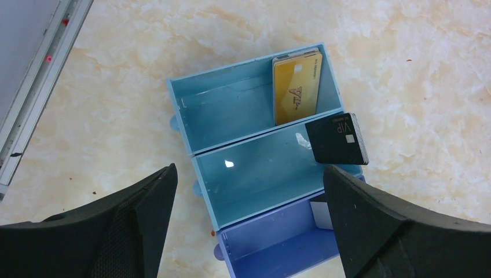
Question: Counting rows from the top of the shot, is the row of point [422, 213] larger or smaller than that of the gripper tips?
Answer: larger

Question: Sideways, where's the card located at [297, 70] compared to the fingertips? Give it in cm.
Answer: 5 cm right

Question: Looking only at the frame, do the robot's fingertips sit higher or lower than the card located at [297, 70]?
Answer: lower

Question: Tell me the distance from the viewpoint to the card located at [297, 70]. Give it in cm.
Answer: roughly 26 cm

